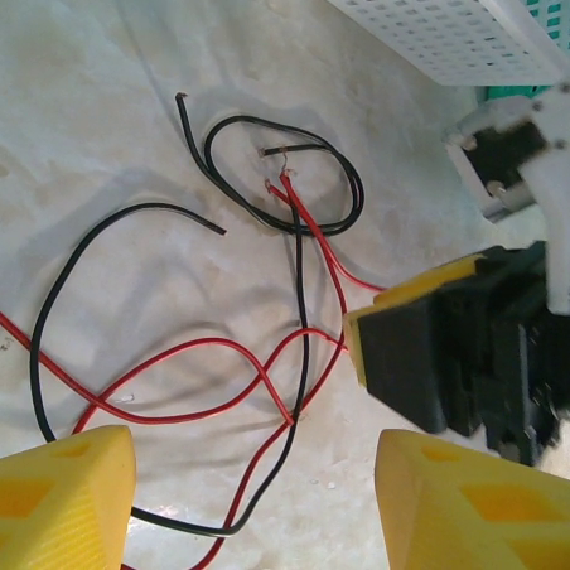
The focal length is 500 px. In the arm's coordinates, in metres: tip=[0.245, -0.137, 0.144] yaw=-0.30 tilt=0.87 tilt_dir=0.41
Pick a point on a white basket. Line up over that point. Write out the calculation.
White basket: pixel (452, 18)
Spot straight below the gripper: (31, 374)
Offset right in the image ≈ 0.191 m
Offset up in the image ≈ 0.186 m
Image right, in the arm's axes = (cos(yaw), sin(yaw)) = (cos(-0.30), sin(-0.30)) = (0.955, -0.296)
Image up, in the arm's axes = (-sin(yaw), cos(yaw)) = (0.296, 0.955)
Move = offset right × image right + offset up × image up = 0.191 × (0.955, -0.296) + 0.186 × (0.296, 0.955) = (0.237, 0.121) m
New position = tip + move = (0.245, -0.137) + (0.237, 0.121) = (0.482, -0.016) m
Distance to move = √(0.237² + 0.121²) = 0.266 m
Already lined up (within 0.02 m)? 0.266 ≥ 0.02, so no
